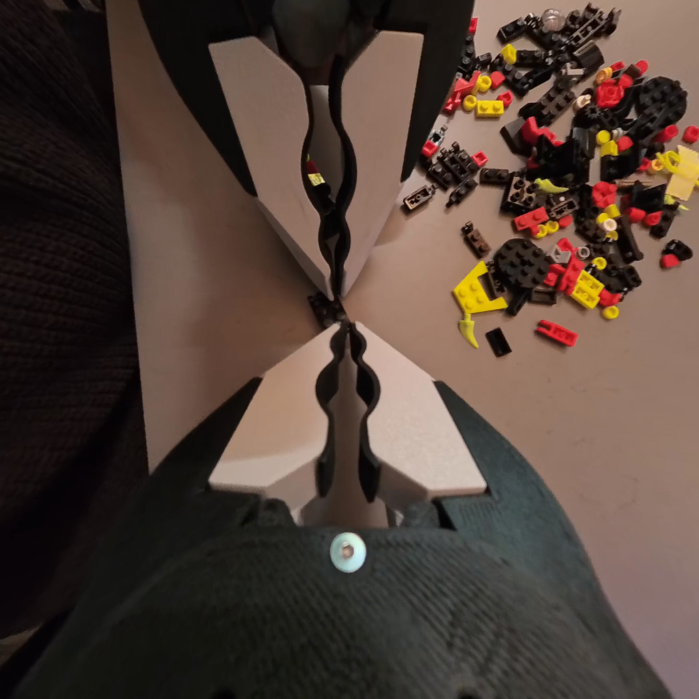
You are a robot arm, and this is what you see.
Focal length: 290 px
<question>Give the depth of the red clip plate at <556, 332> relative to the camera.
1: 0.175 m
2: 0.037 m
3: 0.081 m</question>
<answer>1</answer>
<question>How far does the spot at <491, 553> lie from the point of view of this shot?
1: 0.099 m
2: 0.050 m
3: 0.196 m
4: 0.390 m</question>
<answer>2</answer>
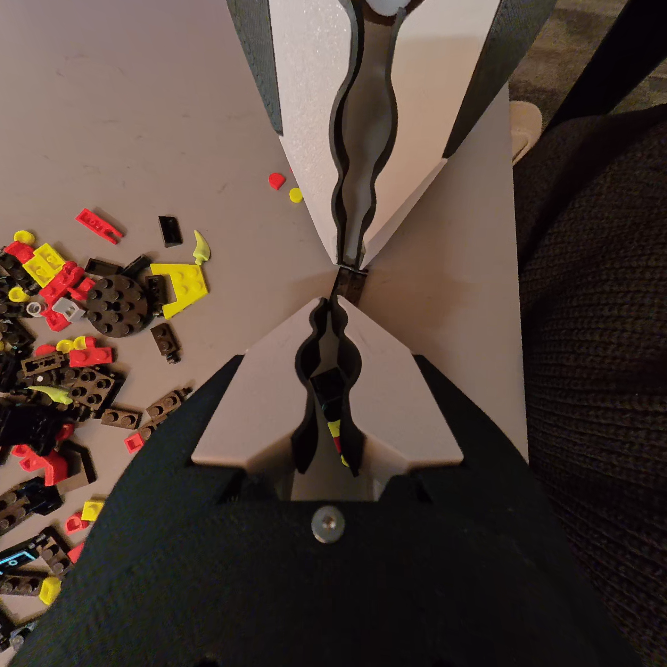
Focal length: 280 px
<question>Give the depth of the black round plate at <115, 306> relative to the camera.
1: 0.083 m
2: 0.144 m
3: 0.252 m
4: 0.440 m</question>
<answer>2</answer>
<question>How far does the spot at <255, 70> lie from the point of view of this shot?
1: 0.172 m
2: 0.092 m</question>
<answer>2</answer>
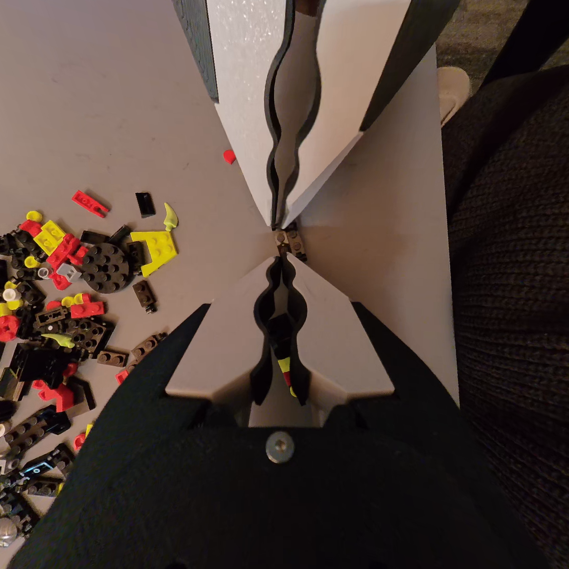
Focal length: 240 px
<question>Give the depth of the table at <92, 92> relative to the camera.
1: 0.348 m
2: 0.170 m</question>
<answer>2</answer>
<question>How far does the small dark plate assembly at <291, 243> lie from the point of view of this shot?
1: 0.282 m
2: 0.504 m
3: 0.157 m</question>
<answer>3</answer>
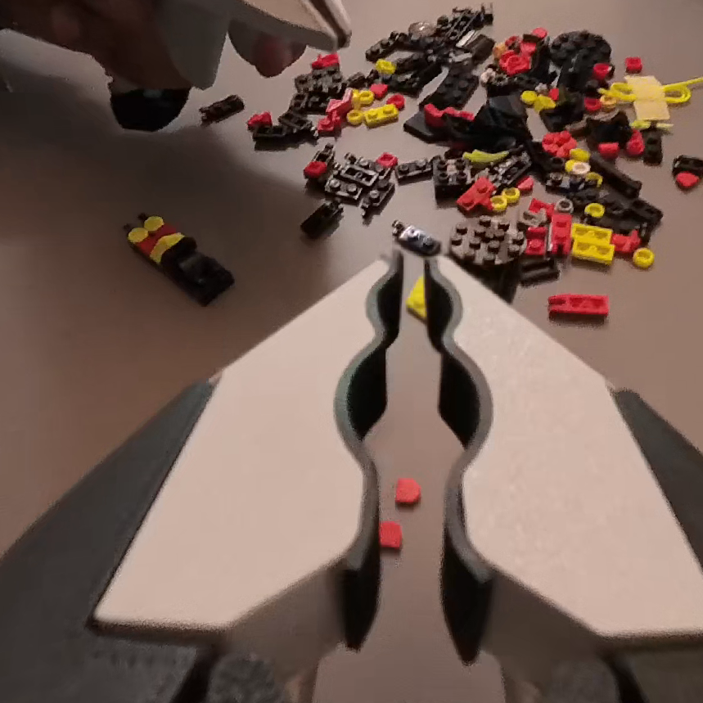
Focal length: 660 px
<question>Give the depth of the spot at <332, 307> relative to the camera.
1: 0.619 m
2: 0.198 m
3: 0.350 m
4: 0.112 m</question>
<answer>4</answer>
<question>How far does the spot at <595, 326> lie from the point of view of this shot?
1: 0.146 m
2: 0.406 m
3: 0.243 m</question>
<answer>3</answer>
